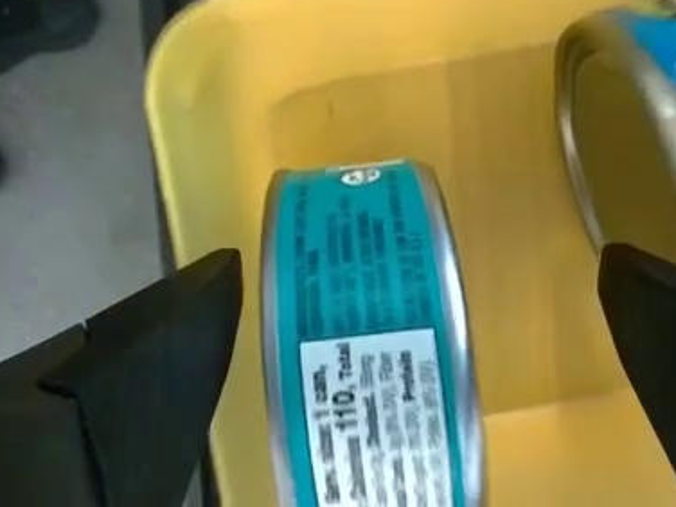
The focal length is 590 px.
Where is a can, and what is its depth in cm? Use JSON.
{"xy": [369, 364], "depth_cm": 9.2}
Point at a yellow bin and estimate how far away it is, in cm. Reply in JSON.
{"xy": [380, 65], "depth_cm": 17.4}
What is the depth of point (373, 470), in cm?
9.1
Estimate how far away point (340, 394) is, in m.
0.09
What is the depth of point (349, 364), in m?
0.09
